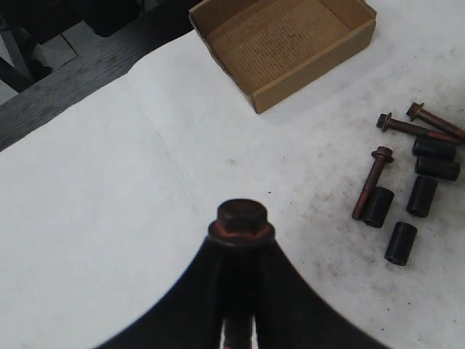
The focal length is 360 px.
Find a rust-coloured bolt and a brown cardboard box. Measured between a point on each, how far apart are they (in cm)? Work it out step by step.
Rust-coloured bolt: pixel (383, 155), depth ≈ 34.0 cm
Brown cardboard box: pixel (275, 46), depth ≈ 43.2 cm
Difference in the image plane ≈ 16.0 cm
Depth difference = 43.2 − 34.0 = 9.2 cm
Distance = √(difference in the image plane² + depth difference²) = √(16.0² + 9.2²) = 18.5 cm
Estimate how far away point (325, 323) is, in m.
0.07
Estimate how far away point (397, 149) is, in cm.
35.4
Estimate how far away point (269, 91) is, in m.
0.37
